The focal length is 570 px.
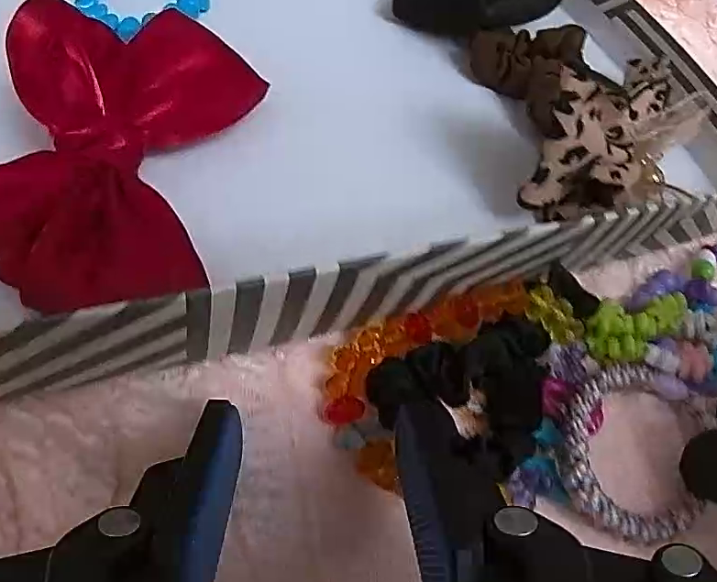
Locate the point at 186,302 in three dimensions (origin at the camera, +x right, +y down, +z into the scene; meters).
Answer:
(-0.031, 0.002, 0.098)

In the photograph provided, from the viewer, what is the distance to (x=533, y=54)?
210 millimetres

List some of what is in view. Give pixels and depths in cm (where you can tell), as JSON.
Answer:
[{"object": "black scrunchie", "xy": [458, 380], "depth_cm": 13.6}, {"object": "orange bead bracelet", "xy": [376, 353]}, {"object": "red bow", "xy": [101, 151], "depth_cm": 13.1}, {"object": "striped box", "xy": [27, 339], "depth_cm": 8.9}, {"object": "braided lilac hair tie", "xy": [623, 481]}]

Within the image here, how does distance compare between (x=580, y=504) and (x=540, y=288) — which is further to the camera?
(x=540, y=288)

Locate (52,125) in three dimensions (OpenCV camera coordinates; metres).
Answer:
(-0.079, -0.043, 0.126)

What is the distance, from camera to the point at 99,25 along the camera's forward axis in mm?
140

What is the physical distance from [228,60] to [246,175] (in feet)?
0.13

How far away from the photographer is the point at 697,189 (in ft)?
0.74

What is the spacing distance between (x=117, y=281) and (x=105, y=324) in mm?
28

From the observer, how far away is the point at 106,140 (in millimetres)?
133

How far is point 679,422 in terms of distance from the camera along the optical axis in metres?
0.15

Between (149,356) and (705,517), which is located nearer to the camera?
(149,356)

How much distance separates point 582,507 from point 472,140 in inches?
5.16

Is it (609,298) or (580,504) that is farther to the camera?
(609,298)

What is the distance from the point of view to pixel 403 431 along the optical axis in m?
0.11

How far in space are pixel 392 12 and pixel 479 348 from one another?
0.17 m

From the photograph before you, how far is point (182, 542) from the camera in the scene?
74 mm

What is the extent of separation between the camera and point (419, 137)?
0.19 metres
